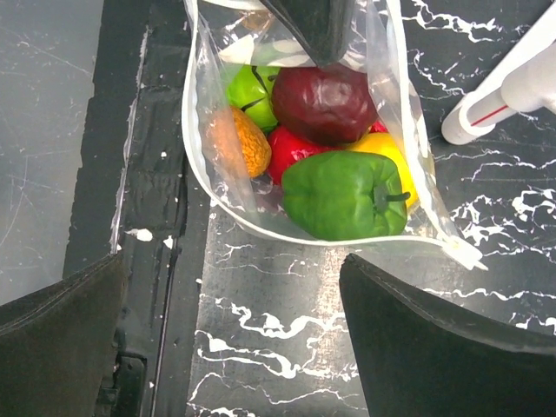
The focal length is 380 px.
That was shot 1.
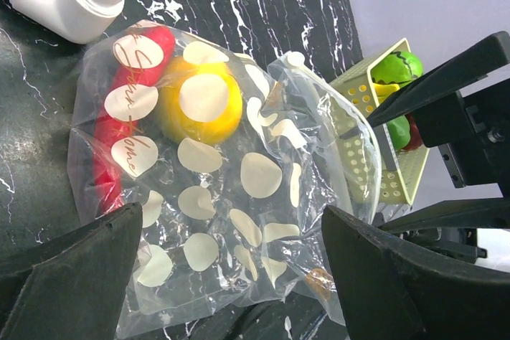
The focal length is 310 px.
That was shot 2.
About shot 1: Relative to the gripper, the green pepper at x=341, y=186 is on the right.
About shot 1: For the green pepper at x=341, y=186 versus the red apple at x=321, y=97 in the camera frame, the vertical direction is down.
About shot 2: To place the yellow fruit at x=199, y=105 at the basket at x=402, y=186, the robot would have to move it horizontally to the right in the image.
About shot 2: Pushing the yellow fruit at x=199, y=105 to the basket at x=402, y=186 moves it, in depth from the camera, farther
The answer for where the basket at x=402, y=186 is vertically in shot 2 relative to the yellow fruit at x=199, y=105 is down.
